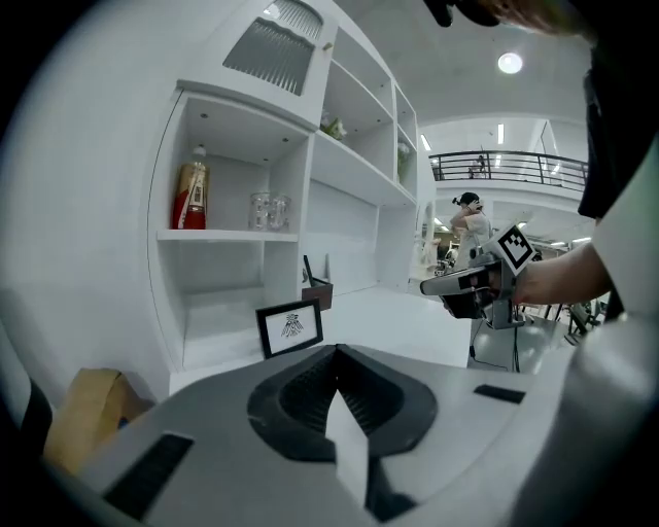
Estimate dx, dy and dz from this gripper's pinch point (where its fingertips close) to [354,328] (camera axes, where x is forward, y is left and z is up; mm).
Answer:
(341, -60, -140)

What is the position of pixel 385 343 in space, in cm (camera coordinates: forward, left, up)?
(38.3, -14.4, -21.1)

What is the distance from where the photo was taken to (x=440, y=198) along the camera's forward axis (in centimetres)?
322.8

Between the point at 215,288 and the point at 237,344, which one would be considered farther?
the point at 215,288

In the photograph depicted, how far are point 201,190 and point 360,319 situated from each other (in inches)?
22.44

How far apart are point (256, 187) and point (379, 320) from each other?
60.9 cm

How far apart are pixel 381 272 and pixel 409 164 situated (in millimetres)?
676

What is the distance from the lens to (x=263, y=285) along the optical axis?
523mm

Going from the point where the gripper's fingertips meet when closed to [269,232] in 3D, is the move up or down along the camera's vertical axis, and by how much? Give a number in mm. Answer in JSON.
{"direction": "up", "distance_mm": 119}

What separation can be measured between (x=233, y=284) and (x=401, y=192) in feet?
2.523

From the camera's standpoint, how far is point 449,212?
332.6 cm

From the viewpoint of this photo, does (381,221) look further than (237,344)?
Yes

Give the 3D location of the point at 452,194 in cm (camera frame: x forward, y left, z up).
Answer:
(300.5, -290.4, 173.5)

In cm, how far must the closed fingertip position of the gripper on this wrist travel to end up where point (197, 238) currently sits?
25.4

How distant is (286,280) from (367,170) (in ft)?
1.434

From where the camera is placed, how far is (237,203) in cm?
41.7

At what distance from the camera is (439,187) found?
10.494 ft

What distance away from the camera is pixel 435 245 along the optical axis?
1.720 metres

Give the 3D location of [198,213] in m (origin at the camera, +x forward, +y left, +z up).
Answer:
(0.254, 0.277, 0.108)

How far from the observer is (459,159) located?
116.10 inches

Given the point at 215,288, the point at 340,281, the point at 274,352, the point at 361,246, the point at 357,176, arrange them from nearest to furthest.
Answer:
the point at 274,352 → the point at 215,288 → the point at 357,176 → the point at 340,281 → the point at 361,246

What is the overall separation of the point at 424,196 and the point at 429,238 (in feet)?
1.714

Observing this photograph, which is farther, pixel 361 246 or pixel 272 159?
pixel 361 246

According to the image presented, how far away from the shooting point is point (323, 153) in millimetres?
389

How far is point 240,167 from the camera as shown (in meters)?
0.394

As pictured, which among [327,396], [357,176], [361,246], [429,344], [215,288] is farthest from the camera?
[361,246]

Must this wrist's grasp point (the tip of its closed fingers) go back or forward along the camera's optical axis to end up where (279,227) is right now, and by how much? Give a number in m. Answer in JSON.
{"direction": "forward", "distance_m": 0.192}
